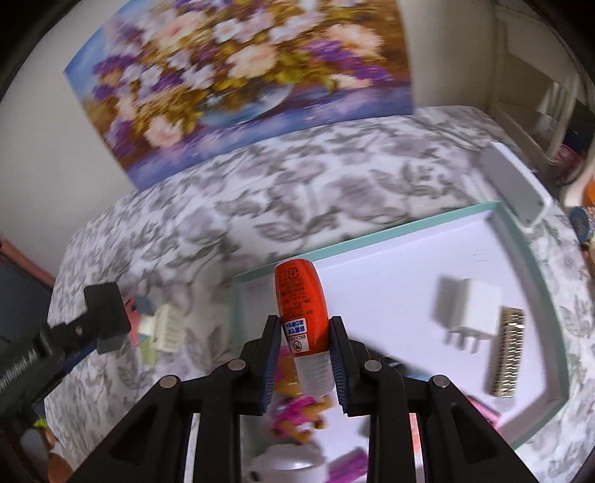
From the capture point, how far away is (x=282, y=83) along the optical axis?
0.271m

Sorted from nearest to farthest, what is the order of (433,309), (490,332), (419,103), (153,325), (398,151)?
(490,332)
(433,309)
(153,325)
(398,151)
(419,103)

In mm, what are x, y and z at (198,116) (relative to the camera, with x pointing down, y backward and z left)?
(-247, -303, 174)

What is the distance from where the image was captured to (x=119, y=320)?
4.41 inches

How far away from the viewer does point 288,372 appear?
14.8 centimetres

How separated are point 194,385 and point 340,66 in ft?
1.295

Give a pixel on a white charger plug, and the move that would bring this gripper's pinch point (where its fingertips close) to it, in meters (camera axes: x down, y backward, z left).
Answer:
(467, 310), offset (0.001, -0.012, -0.128)

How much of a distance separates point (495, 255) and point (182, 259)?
373mm

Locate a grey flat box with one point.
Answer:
(515,185)

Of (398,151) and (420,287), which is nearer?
(420,287)

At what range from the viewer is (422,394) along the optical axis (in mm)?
61

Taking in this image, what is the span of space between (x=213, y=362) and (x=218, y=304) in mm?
62

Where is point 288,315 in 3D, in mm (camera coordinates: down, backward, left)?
(26, -108, 6)

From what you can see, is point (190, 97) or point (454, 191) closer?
point (454, 191)

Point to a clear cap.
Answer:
[314, 374]

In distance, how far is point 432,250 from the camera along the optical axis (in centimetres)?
19.6

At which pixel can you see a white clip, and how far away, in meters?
(166, 327), 0.207 meters

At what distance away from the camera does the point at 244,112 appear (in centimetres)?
30.8

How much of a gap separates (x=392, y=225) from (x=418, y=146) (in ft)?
0.492

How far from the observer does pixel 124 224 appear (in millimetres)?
377

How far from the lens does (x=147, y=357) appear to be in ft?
0.701

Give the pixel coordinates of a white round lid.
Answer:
(288, 464)
